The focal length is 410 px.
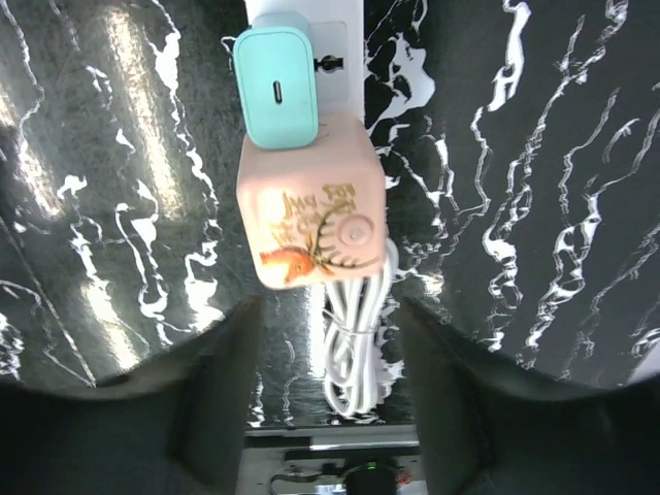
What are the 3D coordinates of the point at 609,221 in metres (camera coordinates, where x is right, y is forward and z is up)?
(0.193, 0.279, 0.022)

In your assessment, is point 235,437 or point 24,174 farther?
point 24,174

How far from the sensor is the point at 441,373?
3.58 inches

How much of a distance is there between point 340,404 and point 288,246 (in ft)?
0.75

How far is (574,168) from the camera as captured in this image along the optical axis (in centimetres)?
25.3

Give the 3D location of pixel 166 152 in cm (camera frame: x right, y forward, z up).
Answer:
(-9.7, 23.3, 5.8)

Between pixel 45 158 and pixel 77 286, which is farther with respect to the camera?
pixel 77 286

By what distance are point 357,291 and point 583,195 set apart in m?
0.16

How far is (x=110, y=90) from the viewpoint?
210mm

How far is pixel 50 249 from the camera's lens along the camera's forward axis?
0.27 metres

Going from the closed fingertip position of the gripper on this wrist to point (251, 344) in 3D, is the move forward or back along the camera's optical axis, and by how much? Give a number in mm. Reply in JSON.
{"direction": "back", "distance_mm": 19}

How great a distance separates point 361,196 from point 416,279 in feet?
0.54

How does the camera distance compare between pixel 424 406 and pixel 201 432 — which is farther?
pixel 424 406

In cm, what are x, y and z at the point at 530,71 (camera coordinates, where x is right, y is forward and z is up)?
(10.6, 21.5, 9.7)

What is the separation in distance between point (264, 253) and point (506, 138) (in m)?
0.17

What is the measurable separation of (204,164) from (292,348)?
177 millimetres

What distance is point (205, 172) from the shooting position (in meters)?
0.24

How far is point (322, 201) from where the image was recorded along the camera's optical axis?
0.499 ft

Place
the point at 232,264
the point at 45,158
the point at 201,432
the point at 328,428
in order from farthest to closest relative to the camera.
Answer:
the point at 328,428 → the point at 232,264 → the point at 45,158 → the point at 201,432

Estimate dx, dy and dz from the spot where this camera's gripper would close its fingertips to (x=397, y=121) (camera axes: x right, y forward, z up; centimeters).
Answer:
(3.8, 7.9, 9.3)

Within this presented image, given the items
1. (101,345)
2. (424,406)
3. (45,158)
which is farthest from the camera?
(101,345)

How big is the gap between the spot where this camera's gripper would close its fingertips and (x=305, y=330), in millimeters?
190

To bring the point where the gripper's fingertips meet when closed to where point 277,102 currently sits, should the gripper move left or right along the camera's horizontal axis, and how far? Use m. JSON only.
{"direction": "left", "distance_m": 0.019}

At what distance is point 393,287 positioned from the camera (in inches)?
12.13

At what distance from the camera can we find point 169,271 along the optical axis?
0.945 feet

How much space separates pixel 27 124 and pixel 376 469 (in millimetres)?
448

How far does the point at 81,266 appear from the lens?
0.923ft
